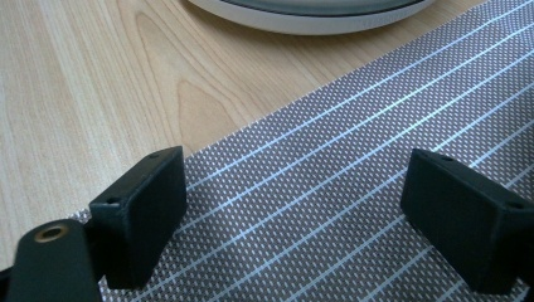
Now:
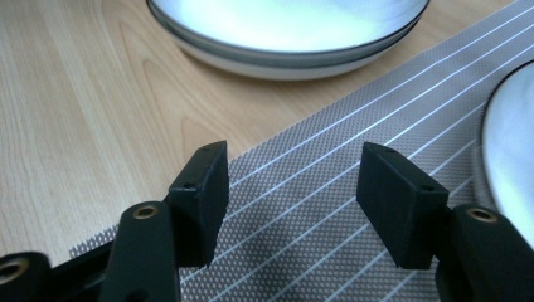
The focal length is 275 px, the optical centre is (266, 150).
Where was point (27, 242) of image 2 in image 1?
out of view
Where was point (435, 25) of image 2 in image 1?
out of view
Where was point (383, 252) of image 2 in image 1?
[422, 251]
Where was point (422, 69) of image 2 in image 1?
[472, 29]
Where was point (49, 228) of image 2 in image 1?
[16, 206]
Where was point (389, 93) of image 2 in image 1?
[431, 57]
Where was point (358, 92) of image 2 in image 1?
[392, 55]
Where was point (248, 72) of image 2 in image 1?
[259, 23]
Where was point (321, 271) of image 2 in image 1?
[344, 272]
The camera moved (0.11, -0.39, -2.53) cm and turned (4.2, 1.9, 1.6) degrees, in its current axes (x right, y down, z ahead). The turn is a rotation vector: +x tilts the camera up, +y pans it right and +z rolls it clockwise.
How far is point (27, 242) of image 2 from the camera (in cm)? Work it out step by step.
Same point in image 1: out of view, so can't triangulate
Estimated depth ≈ 11.8 cm
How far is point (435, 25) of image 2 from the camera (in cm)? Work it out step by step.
Same point in image 1: out of view, so can't triangulate
Estimated depth ≈ 20.5 cm
